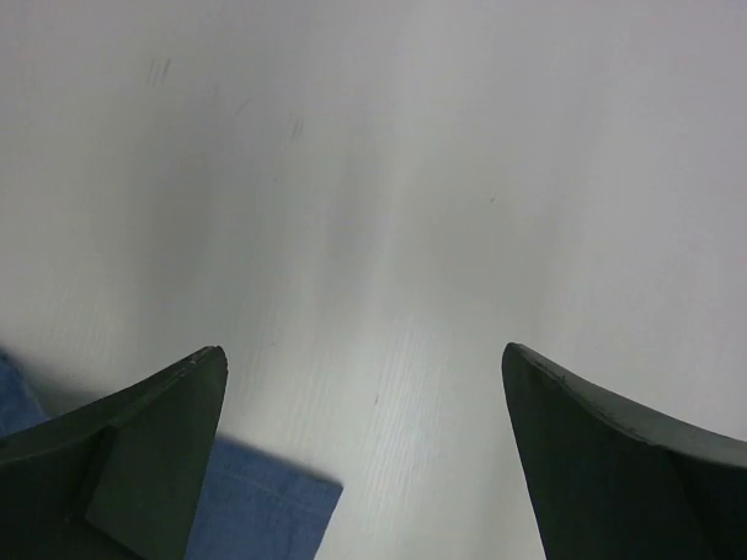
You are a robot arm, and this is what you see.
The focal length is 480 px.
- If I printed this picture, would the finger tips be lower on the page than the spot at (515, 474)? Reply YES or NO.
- NO
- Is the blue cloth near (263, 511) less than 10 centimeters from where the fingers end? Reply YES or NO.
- NO
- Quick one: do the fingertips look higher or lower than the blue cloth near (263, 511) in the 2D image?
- higher
